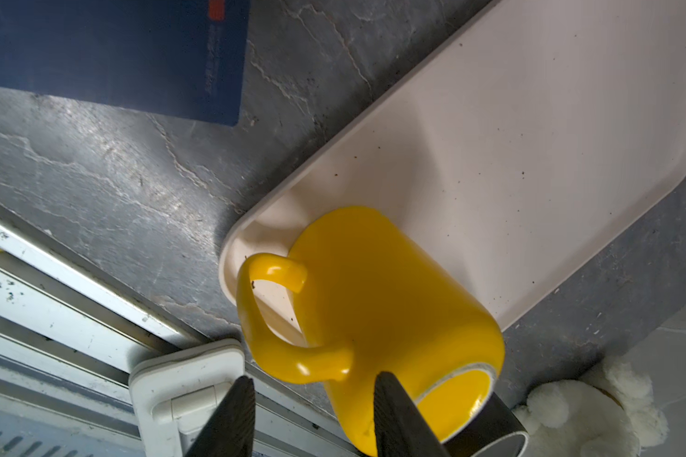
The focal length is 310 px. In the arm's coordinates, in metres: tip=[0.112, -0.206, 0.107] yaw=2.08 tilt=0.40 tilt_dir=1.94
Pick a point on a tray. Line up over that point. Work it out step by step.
Tray: at (538, 132)
Going straight down, the gripper lands at: (262, 269)
Gap right in the picture ≈ 0.210 m
Gap up in the picture ≈ 0.031 m
Picture right, in the arm's axes = (cos(yaw), sin(yaw)) = (cos(2.08), sin(2.08)) = (-0.487, 0.873)
Picture up, in the arm's axes = (-sin(yaw), cos(yaw)) = (-0.873, -0.487)
Move = gap right × picture right + gap up × picture up = 0.210 × (-0.487, 0.873) + 0.031 × (-0.873, -0.487) = (-0.129, 0.168) m
Goal = tip + move = (0.112, -0.206) + (-0.129, 0.168) = (-0.017, -0.038) m
Distance to move = √((-0.129)² + 0.168²) = 0.212 m
Already lined up (within 0.02 m)? 0.212 ≥ 0.02, so no
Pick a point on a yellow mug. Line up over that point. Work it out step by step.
Yellow mug: at (446, 357)
Going straight down, the gripper lands at: (262, 269)
Gap right in the picture ≈ 0.052 m
Gap up in the picture ≈ -0.007 m
Picture right, in the arm's axes = (cos(yaw), sin(yaw)) = (cos(2.08), sin(2.08)) = (-0.487, 0.873)
Picture up, in the arm's axes = (-sin(yaw), cos(yaw)) = (-0.873, -0.487)
Move = gap right × picture right + gap up × picture up = 0.052 × (-0.487, 0.873) + (-0.007) × (-0.873, -0.487) = (-0.019, 0.049) m
Goal = tip + move = (0.112, -0.206) + (-0.019, 0.049) = (0.093, -0.157) m
Distance to move = √((-0.019)² + 0.049²) = 0.053 m
Already lined up (within 0.02 m)? 0.053 ≥ 0.02, so no
